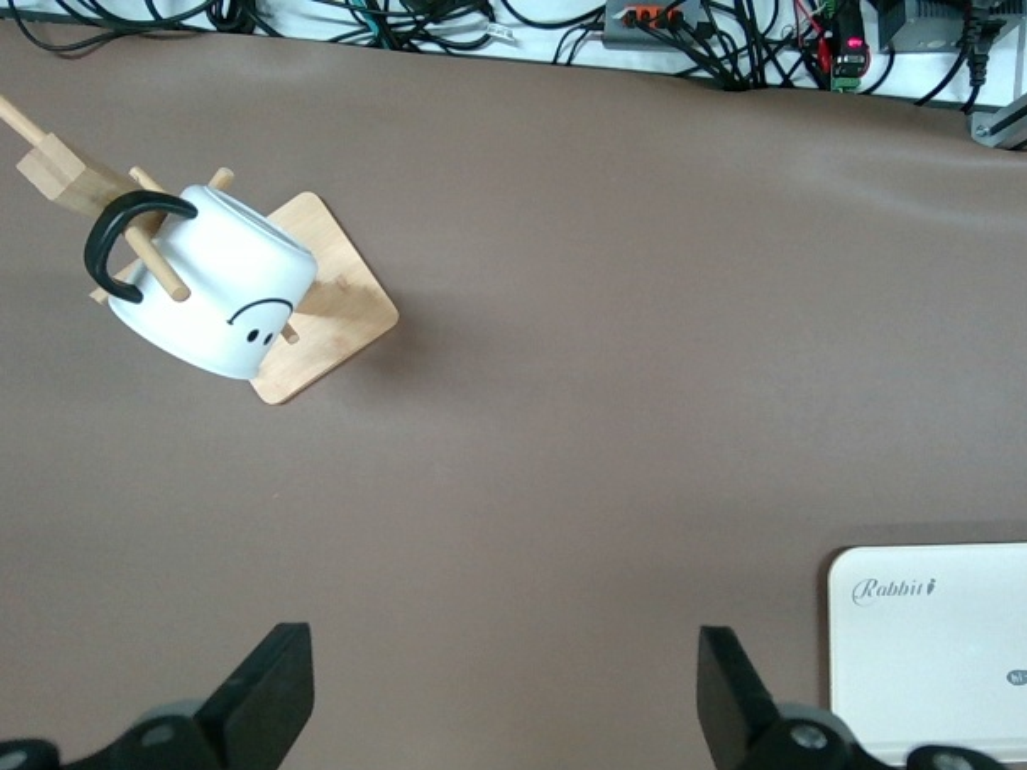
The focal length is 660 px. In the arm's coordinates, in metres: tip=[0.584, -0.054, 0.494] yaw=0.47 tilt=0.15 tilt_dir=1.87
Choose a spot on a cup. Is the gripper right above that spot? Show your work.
Cup: pixel (246, 271)
Where the gripper would land: (526, 502)
Offset right in the image ~ -0.152 m
Offset up in the image ~ 0.157 m
Image right, in the arm's axes = (cos(yaw), sin(yaw)) = (cos(0.47), sin(0.47)) = (0.892, 0.453)
Image up, in the arm's axes = (-sin(yaw), cos(yaw)) = (-0.453, 0.892)
Move = offset right * image right + offset up * image up = -0.152 * (0.892, 0.453) + 0.157 * (-0.453, 0.892) = (-0.207, 0.071) m
Goal = tip + move = (0.584, -0.054) + (-0.207, 0.071) = (0.377, 0.017) m
Length of the move = sqrt((-0.207)**2 + 0.071**2) = 0.219 m
Lined up (within 0.02 m)? 0.219 >= 0.02, so no
